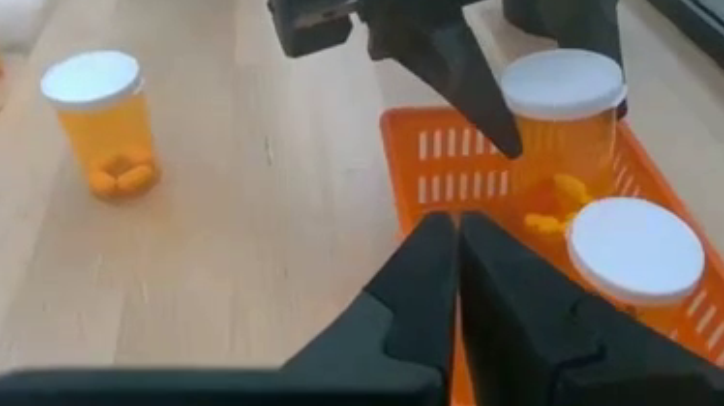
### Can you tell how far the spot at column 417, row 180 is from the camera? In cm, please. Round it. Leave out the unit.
31

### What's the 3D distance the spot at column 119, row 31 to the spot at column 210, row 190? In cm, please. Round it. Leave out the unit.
20

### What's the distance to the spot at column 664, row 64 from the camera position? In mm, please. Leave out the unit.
419

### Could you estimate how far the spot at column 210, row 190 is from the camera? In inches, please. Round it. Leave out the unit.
13

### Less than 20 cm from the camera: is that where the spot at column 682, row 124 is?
No

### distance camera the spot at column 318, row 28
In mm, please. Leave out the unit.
256

